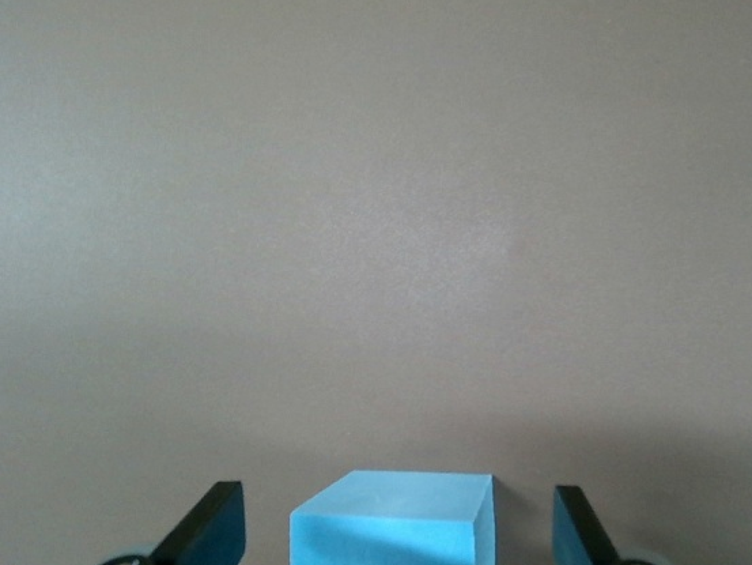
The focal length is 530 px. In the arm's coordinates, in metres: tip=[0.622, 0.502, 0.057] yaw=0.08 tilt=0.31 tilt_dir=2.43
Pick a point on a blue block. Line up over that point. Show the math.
Blue block: pixel (390, 547)
Going straight down, the gripper lands at: (442, 460)
Error right in the image ≈ -0.004 m
Error up in the image ≈ -0.016 m
Image right, in the arm's axes = (cos(yaw), sin(yaw)) = (cos(0.08), sin(0.08)) = (0.997, 0.080)
Image up, in the arm's axes = (-sin(yaw), cos(yaw)) = (-0.080, 0.997)
Move = error right × image right + error up × image up = -0.004 × (0.997, 0.080) + (-0.016) × (-0.080, 0.997) = (-0.003, -0.016) m
Goal = tip + move = (0.622, 0.502) + (-0.003, -0.016) = (0.619, 0.486) m
Distance to move = √((-0.003)² + (-0.016)²) = 0.016 m
Lined up to begin with (within 0.02 m)? 0.016 < 0.02, so yes
